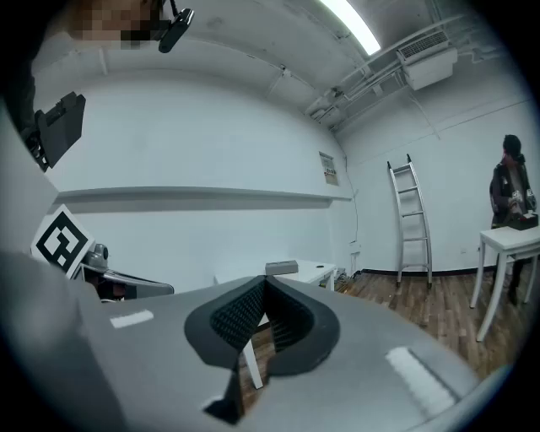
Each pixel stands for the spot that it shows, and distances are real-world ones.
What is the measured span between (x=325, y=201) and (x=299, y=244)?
0.91 metres

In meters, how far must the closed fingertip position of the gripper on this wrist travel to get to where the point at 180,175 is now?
1.05

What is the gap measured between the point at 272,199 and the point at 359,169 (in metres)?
1.95

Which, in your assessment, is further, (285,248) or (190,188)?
(285,248)

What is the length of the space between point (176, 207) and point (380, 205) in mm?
2847

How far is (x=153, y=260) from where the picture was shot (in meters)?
0.77

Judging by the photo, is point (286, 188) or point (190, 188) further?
point (286, 188)

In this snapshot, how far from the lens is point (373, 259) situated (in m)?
1.88

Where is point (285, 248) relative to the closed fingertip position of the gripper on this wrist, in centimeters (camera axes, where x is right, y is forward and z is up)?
(20.1, 130.8, -33.8)

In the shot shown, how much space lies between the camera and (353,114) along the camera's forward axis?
1.85 m

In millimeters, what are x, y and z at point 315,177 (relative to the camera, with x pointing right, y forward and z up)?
(641, 1657, 506)

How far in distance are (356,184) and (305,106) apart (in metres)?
1.73

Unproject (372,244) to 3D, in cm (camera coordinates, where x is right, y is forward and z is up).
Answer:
(189.0, 190.8, -54.6)

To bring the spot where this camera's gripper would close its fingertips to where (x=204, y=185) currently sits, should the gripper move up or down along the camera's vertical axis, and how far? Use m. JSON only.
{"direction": "up", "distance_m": 0.282}

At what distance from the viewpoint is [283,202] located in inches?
59.61

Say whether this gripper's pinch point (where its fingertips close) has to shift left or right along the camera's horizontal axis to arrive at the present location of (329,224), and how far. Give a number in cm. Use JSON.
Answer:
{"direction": "right", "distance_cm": 98.6}

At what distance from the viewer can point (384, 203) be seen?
5.682 ft

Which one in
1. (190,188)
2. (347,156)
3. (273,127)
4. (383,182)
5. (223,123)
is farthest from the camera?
(347,156)

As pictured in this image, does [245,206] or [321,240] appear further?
[321,240]

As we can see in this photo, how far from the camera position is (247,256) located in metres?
1.17

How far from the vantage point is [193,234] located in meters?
0.96

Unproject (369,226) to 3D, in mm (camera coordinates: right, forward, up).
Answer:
(1846, 1956, -224)

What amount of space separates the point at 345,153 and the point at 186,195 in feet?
9.41

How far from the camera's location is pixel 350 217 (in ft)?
6.89

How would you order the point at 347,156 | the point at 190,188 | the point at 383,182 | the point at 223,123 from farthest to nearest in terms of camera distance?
1. the point at 347,156
2. the point at 383,182
3. the point at 223,123
4. the point at 190,188

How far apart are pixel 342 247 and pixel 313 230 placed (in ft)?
2.35

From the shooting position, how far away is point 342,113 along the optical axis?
1.89 m
